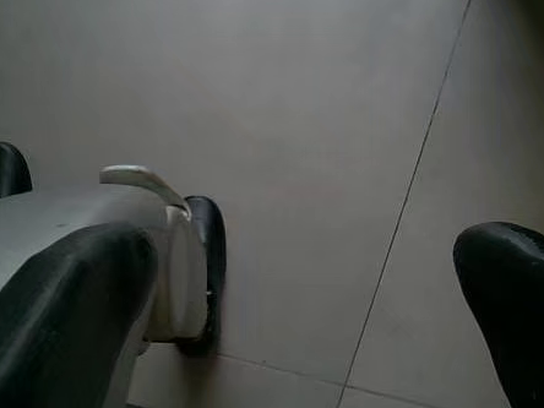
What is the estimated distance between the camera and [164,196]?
10.32 inches

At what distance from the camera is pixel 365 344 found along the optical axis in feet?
2.207

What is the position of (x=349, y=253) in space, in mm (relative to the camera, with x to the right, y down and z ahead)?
(101, 64, 649)

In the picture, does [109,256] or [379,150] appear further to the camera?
[379,150]

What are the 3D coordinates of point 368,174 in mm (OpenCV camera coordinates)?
(123, -37, 638)

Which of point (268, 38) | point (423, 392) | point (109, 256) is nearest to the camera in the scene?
point (109, 256)

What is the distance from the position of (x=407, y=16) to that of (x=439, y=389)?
0.501 metres

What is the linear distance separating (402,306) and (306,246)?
0.155 meters

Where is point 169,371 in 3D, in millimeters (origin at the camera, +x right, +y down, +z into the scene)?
(-135, 221, 655)

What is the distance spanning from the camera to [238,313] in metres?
0.650

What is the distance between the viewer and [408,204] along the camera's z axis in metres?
0.647

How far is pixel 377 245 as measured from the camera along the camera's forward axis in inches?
25.65

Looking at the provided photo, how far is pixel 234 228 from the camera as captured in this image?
0.636 metres

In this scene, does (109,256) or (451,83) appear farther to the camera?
(451,83)

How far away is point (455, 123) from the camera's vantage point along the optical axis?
2.102ft

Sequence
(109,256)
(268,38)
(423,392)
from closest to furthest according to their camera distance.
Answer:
(109,256) → (268,38) → (423,392)

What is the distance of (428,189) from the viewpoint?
0.648 m

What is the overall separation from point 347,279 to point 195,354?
0.221 meters

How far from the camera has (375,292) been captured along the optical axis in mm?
661

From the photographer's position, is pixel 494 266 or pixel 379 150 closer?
pixel 494 266

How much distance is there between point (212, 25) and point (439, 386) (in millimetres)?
569

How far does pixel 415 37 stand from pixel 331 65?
0.113 metres

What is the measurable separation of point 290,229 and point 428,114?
0.229 meters
